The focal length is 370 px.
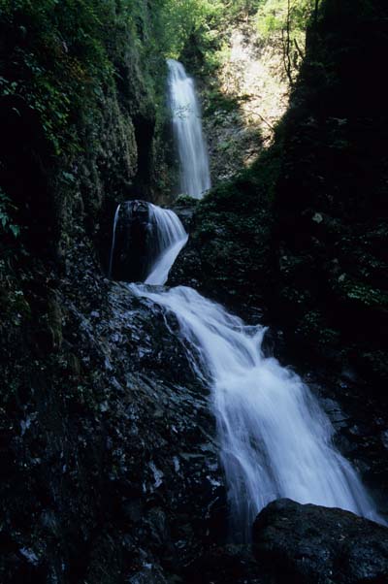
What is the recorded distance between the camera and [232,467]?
5.20 metres

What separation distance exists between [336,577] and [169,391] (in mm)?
3034

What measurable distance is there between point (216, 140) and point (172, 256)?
10.9 meters

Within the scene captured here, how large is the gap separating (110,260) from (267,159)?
6471 mm

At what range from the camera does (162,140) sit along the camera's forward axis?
65.4 ft

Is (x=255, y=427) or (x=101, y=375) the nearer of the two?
(x=101, y=375)

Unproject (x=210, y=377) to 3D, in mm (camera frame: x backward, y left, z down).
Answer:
(-6715, -304, 1540)

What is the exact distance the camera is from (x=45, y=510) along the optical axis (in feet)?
9.19

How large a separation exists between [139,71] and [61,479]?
13.2 m

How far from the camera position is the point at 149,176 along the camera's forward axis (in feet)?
53.6

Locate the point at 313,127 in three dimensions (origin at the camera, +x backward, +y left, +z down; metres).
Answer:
(-10.06, -3.22, -4.42)

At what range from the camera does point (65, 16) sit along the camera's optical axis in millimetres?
4766

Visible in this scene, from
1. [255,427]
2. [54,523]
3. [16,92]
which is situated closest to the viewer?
[54,523]

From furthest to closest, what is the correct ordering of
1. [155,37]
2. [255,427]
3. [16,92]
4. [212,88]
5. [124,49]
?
[212,88] → [155,37] → [124,49] → [255,427] → [16,92]

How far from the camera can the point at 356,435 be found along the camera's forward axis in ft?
21.8

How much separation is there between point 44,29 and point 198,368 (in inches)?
207

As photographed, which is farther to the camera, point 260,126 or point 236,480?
point 260,126

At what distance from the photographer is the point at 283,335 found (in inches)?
345

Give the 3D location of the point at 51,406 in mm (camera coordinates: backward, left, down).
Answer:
(-3301, 1253, 1013)

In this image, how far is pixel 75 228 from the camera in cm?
645

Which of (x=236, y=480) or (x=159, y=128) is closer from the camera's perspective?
(x=236, y=480)

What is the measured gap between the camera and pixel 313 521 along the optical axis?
427 cm

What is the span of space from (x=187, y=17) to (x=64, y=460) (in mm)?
25793
